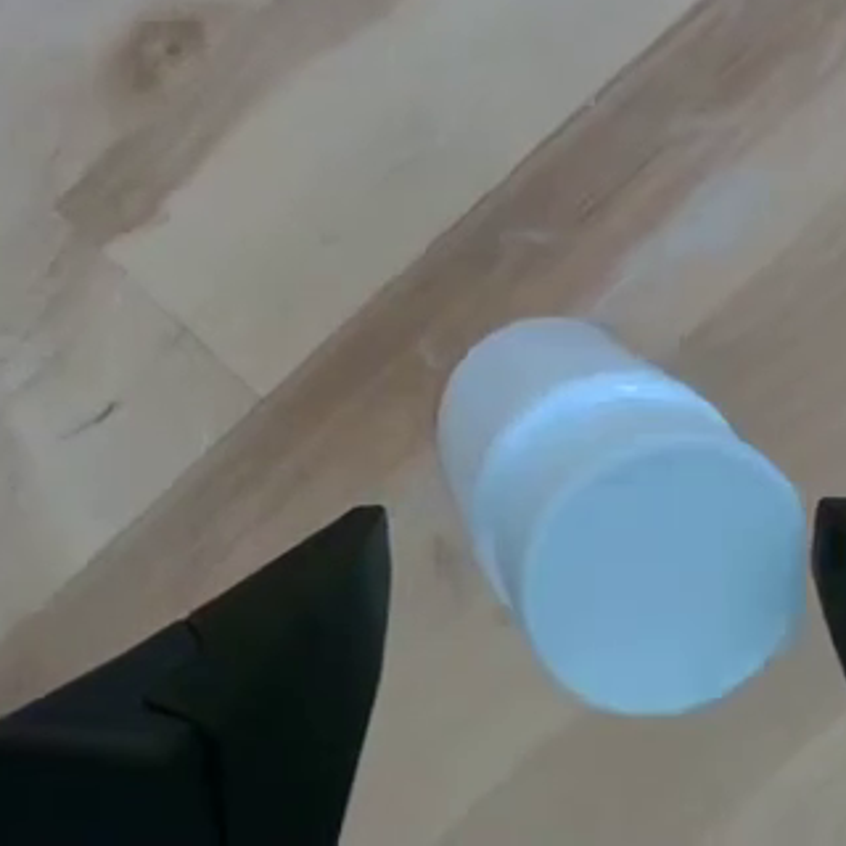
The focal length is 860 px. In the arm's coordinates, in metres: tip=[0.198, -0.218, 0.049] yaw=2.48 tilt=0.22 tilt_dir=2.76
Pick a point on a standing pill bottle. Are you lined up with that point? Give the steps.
Standing pill bottle: at (622, 516)
Going straight down, the gripper lands at: (596, 528)
Offset right in the picture: about -0.001 m
Offset up in the picture: about 0.007 m
Picture right, in the arm's axes = (cos(yaw), sin(yaw)) = (cos(2.48), sin(2.48)) = (-0.789, 0.614)
Picture up, in the arm's axes = (-sin(yaw), cos(yaw)) = (-0.614, -0.789)
Move = offset right * picture right + offset up * picture up = -0.001 * (-0.789, 0.614) + 0.007 * (-0.614, -0.789) = (-0.004, -0.006) m
Goal = tip + move = (0.198, -0.218) + (-0.004, -0.006) = (0.194, -0.224) m
Distance to move = sqrt((-0.004)^2 + (-0.006)^2) = 0.007 m
Lined up (within 0.02 m)? 0.007 < 0.02, so yes
